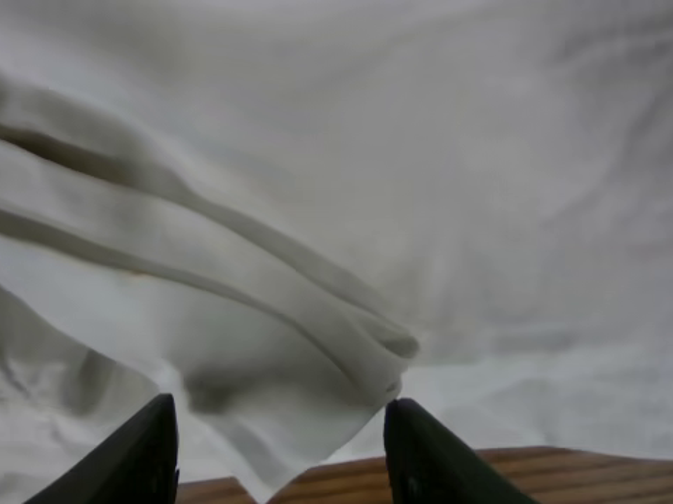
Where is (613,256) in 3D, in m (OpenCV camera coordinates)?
(0.067, 0.001, 0.117)

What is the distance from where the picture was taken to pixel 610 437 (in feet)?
0.47

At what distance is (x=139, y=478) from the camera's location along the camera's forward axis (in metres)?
0.07

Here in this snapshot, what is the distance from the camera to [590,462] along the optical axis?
15.2 centimetres

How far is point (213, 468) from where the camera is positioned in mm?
134

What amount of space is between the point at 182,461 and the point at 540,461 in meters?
0.11

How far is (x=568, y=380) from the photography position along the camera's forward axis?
5.23 inches

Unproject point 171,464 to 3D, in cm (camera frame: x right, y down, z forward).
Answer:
(-3.2, 4.1, 8.6)

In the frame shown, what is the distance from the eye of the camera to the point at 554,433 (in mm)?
142

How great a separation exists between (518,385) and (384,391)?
0.04 m

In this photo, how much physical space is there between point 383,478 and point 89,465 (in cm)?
10.9

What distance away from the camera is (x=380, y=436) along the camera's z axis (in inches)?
5.39

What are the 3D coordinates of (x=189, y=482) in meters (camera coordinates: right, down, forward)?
(-0.046, 0.073, 0.139)

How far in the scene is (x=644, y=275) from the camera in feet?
0.40

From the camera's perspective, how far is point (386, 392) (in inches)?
4.91
